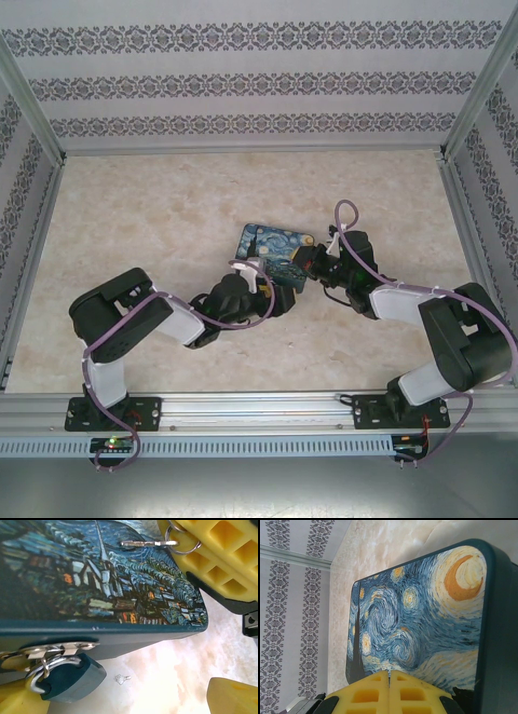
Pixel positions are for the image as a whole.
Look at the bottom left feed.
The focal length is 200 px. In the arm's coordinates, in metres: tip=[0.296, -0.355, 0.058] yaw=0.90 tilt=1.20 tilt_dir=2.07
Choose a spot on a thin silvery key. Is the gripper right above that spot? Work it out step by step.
Thin silvery key: at (143, 543)
Spot straight below the gripper: (79, 697)
Gap right in the picture ≈ -0.027 m (measured parallel to the ground, though from here the point appears right of the landing spot)
Gap up in the picture ≈ 0.047 m
Picture right, in the arm's axes = (cos(yaw), sin(yaw)) = (cos(0.90), sin(0.90)) = (0.622, 0.783)
Picture up, in the arm's axes = (-sin(yaw), cos(yaw)) = (-0.783, 0.622)
Move = gap right · picture right + gap up · picture up = -0.027 · (0.622, 0.783) + 0.047 · (-0.783, 0.622) = (-0.054, 0.008) m
New position = tip + move = (0.296, -0.355) + (-0.054, 0.008) = (0.242, -0.347) m
Distance to move = √((-0.054)² + 0.008²) = 0.055 m
Lined up (within 0.02 m)? 0.055 ≥ 0.02, so no
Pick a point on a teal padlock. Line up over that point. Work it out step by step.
Teal padlock: at (68, 678)
Spot straight below the gripper: (79, 697)
Gap right in the picture ≈ -0.031 m
Gap up in the picture ≈ -0.003 m
Picture right, in the arm's axes = (cos(yaw), sin(yaw)) = (cos(0.90), sin(0.90)) = (0.622, 0.783)
Picture up, in the arm's axes = (-sin(yaw), cos(yaw)) = (-0.783, 0.622)
Move = gap right · picture right + gap up · picture up = -0.031 · (0.622, 0.783) + (-0.003) · (-0.783, 0.622) = (-0.017, -0.026) m
New position = tip + move = (0.296, -0.355) + (-0.017, -0.026) = (0.279, -0.381) m
Distance to move = √((-0.017)² + (-0.026)²) = 0.031 m
Lined up before moving (within 0.02 m)? 0.031 ≥ 0.02, so no
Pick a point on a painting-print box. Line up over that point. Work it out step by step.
Painting-print box: at (86, 568)
Spot straight below the gripper: (79, 697)
Gap right in the picture ≈ -0.048 m (measured parallel to the ground, though from here the point appears right of the landing spot)
Gap up in the picture ≈ 0.020 m
Picture right, in the arm's axes = (cos(yaw), sin(yaw)) = (cos(0.90), sin(0.90)) = (0.622, 0.783)
Picture up, in the arm's axes = (-sin(yaw), cos(yaw)) = (-0.783, 0.622)
Move = gap right · picture right + gap up · picture up = -0.048 · (0.622, 0.783) + 0.020 · (-0.783, 0.622) = (-0.046, -0.025) m
New position = tip + move = (0.296, -0.355) + (-0.046, -0.025) = (0.250, -0.380) m
Distance to move = √((-0.046)² + (-0.025)²) = 0.052 m
Lined up before moving (within 0.02 m)? 0.052 ≥ 0.02, so no
